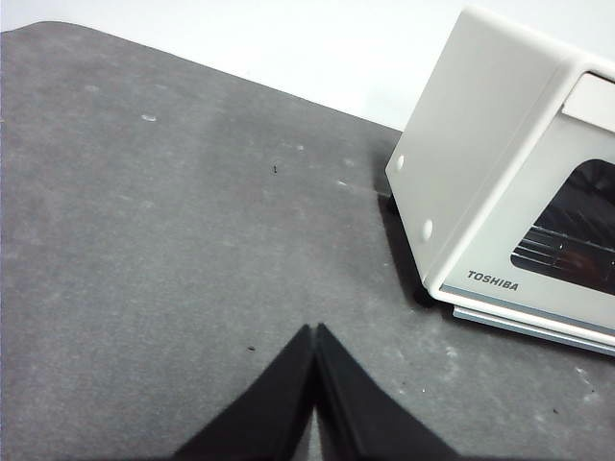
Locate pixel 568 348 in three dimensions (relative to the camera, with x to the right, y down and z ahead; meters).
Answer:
(0.220, 0.101, 0.380)

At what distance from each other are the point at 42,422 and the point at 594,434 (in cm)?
33.9

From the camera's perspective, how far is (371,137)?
664 millimetres

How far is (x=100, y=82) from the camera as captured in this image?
1.660 ft

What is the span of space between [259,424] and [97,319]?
0.680 ft

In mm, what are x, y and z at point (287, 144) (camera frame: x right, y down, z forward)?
(-33, -107, 540)

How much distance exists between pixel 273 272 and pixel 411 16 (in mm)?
502

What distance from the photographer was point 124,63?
0.578 meters

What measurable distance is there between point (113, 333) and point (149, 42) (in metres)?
0.555

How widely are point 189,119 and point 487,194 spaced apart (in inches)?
14.01

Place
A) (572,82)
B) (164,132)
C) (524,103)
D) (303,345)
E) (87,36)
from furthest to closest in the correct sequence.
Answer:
1. (87,36)
2. (164,132)
3. (524,103)
4. (572,82)
5. (303,345)

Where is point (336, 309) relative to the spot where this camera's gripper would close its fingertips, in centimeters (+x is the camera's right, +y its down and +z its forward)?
(1.5, 2.8, 19.8)

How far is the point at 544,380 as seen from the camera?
0.334 meters

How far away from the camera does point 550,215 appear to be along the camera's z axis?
11.26 inches

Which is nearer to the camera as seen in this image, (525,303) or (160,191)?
(525,303)

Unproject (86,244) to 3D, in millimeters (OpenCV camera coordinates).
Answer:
(-152, 9, 292)

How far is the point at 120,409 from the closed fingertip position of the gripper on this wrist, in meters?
0.141

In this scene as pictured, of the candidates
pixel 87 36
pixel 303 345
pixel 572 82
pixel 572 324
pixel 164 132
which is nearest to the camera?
pixel 303 345

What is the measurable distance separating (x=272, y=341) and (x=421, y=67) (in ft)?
1.841

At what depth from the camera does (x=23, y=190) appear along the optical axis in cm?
31.4

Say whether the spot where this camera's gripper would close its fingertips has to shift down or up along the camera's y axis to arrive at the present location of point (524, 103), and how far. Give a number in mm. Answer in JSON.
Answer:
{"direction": "up", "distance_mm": 107}

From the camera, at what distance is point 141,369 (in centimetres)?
23.2

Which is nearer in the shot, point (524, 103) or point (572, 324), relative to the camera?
point (524, 103)

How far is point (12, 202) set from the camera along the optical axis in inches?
11.84

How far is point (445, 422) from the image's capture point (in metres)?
0.270

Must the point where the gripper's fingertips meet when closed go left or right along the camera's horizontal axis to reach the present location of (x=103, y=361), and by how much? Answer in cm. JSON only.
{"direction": "left", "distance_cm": 11.1}

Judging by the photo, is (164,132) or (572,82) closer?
(572,82)
